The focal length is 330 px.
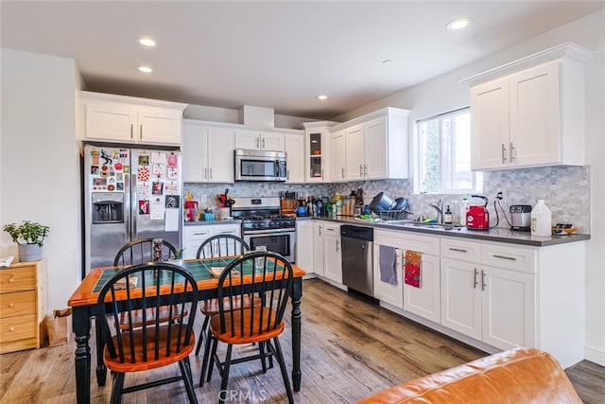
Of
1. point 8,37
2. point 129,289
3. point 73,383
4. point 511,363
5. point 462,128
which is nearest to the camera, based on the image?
point 511,363

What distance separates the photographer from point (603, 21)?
95.0 inches

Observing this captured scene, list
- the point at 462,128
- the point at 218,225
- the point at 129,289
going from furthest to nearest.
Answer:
1. the point at 218,225
2. the point at 462,128
3. the point at 129,289

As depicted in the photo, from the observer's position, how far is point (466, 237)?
8.66 feet

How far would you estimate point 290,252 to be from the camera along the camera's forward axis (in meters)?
4.76

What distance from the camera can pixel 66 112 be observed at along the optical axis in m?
3.18

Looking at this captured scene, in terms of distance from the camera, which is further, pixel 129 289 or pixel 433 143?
pixel 433 143

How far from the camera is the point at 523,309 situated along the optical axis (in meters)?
2.28

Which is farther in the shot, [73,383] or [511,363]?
[73,383]

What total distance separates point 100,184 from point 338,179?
3.04m

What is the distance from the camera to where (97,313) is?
1.63m

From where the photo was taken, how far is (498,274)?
2.43 metres

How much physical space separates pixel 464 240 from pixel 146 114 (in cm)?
360

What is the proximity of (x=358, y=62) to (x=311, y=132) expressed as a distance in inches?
75.6

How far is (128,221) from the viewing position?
3559 millimetres

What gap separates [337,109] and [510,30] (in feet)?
8.97

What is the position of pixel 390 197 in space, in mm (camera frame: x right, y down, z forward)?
(1193, -64, 4441)

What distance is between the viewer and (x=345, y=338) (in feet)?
9.51

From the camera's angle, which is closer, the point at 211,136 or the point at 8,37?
the point at 8,37

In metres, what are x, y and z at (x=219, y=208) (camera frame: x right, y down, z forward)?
(-1.20, 0.10, 4.79)

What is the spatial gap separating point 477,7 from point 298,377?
9.29ft

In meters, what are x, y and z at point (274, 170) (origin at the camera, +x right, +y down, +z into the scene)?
(-0.41, -0.46, 4.89)

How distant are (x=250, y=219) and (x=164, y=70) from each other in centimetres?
207
